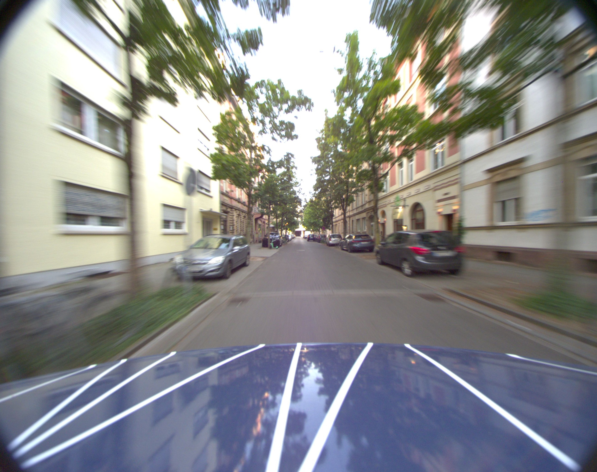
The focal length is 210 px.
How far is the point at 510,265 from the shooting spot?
8.23m

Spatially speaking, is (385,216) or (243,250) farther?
(385,216)

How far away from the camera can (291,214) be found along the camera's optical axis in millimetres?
40007

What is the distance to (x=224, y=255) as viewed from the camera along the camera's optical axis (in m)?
7.15

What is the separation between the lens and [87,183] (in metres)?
6.61

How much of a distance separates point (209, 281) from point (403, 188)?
1557cm

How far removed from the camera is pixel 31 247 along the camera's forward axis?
519 centimetres

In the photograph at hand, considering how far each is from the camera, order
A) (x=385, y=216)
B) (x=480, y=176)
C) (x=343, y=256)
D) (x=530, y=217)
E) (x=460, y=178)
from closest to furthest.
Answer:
(x=530, y=217)
(x=480, y=176)
(x=460, y=178)
(x=343, y=256)
(x=385, y=216)

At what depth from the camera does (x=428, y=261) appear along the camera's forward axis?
6.44 metres

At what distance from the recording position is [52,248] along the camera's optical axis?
566 cm

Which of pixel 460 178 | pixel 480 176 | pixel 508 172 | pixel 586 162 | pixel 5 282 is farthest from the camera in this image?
pixel 460 178

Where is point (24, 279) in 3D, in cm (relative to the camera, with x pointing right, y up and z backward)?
(-666, -99, -508)

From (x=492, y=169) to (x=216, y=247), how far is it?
12.4 metres

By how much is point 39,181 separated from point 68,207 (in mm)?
936

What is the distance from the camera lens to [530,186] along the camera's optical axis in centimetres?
751

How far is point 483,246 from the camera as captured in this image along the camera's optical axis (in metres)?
9.50

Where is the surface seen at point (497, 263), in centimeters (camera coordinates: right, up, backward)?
(834, -104, -884)

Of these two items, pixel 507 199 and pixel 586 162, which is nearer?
pixel 586 162

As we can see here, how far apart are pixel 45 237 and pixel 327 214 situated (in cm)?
3009

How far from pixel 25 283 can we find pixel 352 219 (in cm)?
3186

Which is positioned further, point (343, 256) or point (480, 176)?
point (343, 256)

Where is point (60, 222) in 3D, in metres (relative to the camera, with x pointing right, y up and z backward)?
(-6.87, 0.44, -6.01)

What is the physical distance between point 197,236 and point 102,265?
6.53 meters
